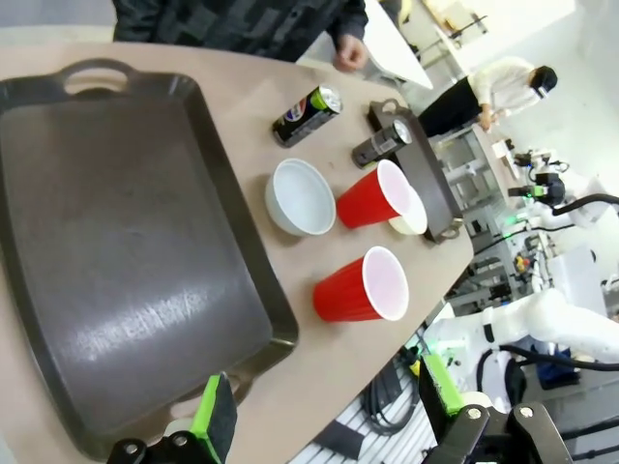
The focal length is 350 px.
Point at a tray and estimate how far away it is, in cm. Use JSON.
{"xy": [147, 290], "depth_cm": 32.2}
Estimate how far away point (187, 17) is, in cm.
49.8
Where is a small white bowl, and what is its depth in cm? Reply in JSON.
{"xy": [300, 195], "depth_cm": 52.2}
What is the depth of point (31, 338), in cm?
21.3
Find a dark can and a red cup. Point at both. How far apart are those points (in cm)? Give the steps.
Dark can: pixel (316, 108), depth ≈ 47.9 cm
Red cup: pixel (338, 302), depth ≈ 44.6 cm
Gap across the image ≈ 26.9 cm
Depth gap = 47.9 − 44.6 = 3.3 cm
Straight-line distance = √(gap across the image² + depth gap²) = √(26.9² + 3.3²) = 27.1 cm
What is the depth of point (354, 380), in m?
0.49
